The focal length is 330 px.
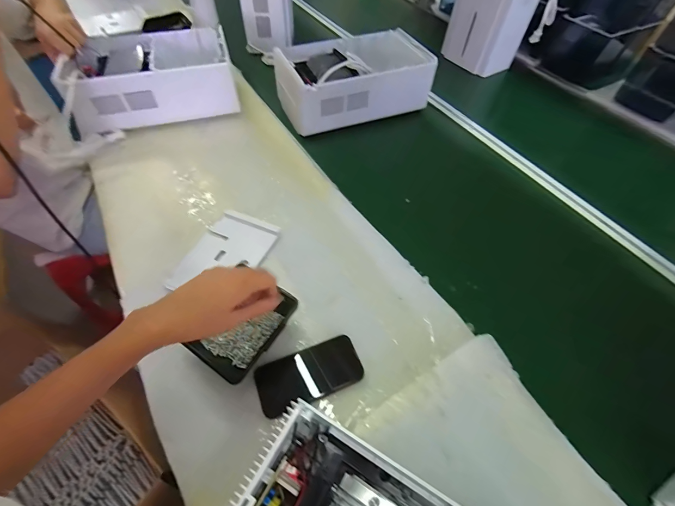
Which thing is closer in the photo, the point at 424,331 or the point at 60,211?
the point at 424,331

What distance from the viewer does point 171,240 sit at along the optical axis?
25.09 inches

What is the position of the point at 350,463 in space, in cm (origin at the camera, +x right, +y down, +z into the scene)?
(1.3, 21.1, 33.3)

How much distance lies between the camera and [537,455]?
17.05 inches

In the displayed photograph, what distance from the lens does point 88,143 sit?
788 millimetres

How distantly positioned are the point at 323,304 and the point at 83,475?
857 mm

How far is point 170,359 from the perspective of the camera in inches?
18.53

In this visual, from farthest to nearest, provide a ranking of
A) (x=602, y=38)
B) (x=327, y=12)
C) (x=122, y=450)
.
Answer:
(x=327, y=12) → (x=602, y=38) → (x=122, y=450)

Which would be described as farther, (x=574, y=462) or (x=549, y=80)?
(x=549, y=80)

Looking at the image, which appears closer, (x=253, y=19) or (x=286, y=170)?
(x=286, y=170)

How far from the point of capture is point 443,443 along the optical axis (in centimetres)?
44.8

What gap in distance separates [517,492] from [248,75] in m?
1.335

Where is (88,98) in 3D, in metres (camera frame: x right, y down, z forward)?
(-0.566, -0.351, 0.757)

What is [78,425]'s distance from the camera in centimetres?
91.9

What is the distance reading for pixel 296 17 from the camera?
4.081ft

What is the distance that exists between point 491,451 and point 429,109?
826 mm

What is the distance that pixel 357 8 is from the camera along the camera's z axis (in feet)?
7.720

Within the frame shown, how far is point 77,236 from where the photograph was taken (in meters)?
0.982

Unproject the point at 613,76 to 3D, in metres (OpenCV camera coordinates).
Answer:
(0.984, -0.629, 1.187)

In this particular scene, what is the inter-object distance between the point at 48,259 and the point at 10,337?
0.794 feet

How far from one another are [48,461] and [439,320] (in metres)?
1.056

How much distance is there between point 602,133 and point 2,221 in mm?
1752

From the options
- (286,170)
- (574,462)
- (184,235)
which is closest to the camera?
(574,462)
